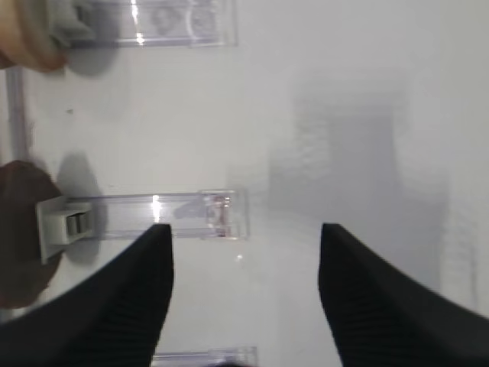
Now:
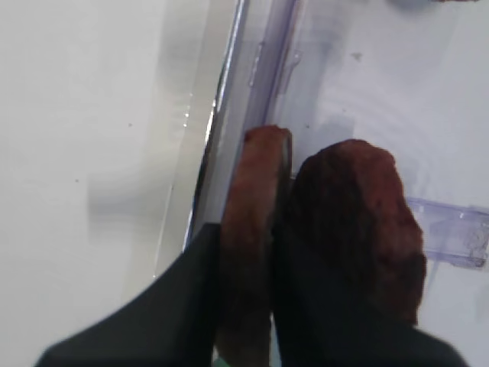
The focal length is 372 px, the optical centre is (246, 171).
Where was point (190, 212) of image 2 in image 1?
out of view
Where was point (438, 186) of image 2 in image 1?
[164, 181]
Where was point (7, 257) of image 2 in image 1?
out of view
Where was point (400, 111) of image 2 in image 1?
[113, 137]
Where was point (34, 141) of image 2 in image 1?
out of view
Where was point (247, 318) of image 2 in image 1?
out of view
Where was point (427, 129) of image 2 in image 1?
[138, 144]
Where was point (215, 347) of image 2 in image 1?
on the gripper
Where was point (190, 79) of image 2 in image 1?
out of view
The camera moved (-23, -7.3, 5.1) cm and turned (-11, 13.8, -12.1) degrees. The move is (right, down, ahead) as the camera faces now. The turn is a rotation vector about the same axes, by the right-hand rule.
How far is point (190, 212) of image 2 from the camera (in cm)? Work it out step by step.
In image 1: out of view, so can't triangulate
Estimated depth ≈ 18.3 cm
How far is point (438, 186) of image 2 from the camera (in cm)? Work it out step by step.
In image 1: (164, 181)
Lens distortion: small
With the camera's turn undone = (164, 181) rotated by (11, -13.8, 12.1) degrees = (68, 77)
Shift in x = 68 − 438 = -370 px
Pixels from centre = 68 − 246 = -178 px
Depth = (focal length × move right − pixels from centre × move ahead) ÷ shift = (372 × (-23) − (-178) × 5.1) ÷ (-370) = (-8556 − (-907.8)) ÷ (-370) = -7648.2 ÷ (-370) = 20.7 cm
